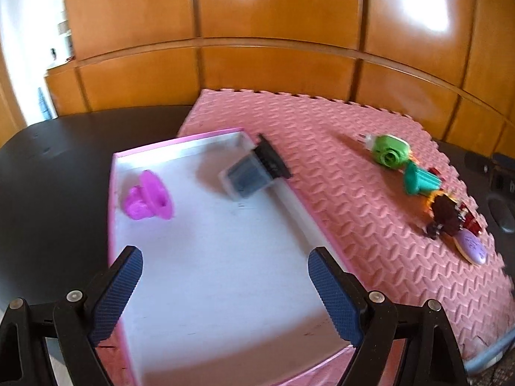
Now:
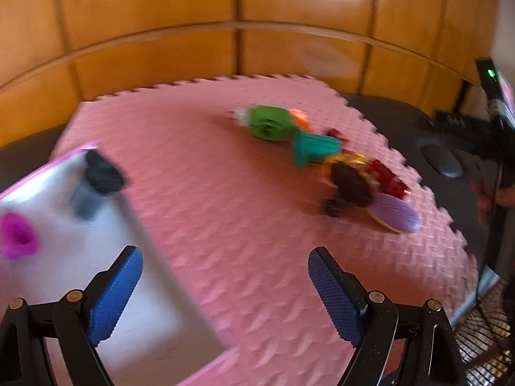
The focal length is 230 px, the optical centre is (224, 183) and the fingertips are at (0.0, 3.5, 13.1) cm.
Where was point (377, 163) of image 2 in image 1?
[463, 204]
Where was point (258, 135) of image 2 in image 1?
[379, 161]
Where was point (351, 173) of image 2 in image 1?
[451, 205]
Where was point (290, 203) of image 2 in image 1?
[402, 222]
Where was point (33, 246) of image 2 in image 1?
[169, 210]
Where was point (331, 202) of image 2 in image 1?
[431, 227]
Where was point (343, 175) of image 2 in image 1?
[445, 206]
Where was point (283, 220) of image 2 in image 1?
[398, 234]
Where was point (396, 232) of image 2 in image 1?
[469, 262]
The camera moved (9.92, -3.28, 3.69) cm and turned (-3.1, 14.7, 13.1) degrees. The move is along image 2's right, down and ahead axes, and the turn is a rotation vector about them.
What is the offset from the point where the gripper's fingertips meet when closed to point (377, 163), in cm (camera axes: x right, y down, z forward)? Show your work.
Same point in image 1: (463, 204)
Lens distortion: too large to triangulate
Depth ~ 26.3 cm
Right of the camera ~ 20.9 cm
Down from the camera ~ -2.8 cm
Offset = (right, down, depth) - fingertips = (20.9, -2.8, 26.3) - (0.0, 3.5, 13.1) = (20.9, -6.3, 13.2) cm
Between the fingers? no
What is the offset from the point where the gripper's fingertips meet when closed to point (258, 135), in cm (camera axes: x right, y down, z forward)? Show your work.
Same point in image 1: (379, 161)
Lens distortion: too large to triangulate
Depth ~ 31.7 cm
Right of the camera ~ 4.8 cm
Down from the camera ~ -6.8 cm
Offset = (right, down, depth) - fingertips = (4.8, -6.8, 31.7) - (0.0, 3.5, 13.1) = (4.8, -10.3, 18.6) cm
Between the fingers? no
